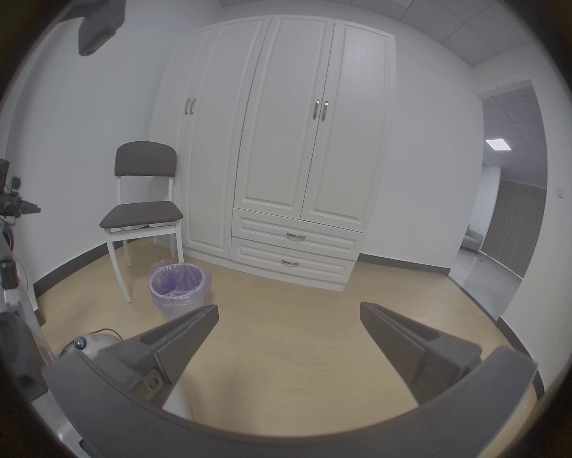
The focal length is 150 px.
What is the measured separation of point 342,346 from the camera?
591mm

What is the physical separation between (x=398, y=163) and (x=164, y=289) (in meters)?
1.879

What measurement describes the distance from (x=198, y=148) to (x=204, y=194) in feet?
0.945

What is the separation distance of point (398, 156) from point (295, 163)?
3.570 feet

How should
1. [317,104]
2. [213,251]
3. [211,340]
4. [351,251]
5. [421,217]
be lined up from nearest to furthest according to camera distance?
[211,340] → [317,104] → [351,251] → [213,251] → [421,217]

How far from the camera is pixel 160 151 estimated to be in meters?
0.721

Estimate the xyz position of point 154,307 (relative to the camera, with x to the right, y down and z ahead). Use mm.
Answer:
(-655, 391, 576)

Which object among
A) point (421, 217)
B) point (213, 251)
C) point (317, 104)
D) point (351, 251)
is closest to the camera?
point (317, 104)

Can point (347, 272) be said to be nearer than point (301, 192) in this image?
No

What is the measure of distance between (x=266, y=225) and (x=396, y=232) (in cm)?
131.5

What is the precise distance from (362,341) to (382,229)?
3.593 ft

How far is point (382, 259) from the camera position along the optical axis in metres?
1.464

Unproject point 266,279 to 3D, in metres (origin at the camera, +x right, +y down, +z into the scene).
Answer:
(-0.130, 0.340, 1.013)

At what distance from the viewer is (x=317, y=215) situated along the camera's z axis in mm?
847

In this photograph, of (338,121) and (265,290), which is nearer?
(338,121)

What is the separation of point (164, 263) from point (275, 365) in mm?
635

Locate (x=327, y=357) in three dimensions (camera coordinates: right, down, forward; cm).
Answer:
(18.3, 55.3, 53.7)

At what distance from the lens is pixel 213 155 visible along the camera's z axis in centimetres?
81.0

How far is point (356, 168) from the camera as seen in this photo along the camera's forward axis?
0.741 metres

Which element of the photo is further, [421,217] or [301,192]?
[421,217]

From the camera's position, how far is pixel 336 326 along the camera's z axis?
2.343 ft

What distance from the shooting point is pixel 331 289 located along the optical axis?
0.997 m

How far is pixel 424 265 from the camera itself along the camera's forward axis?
55.46 inches
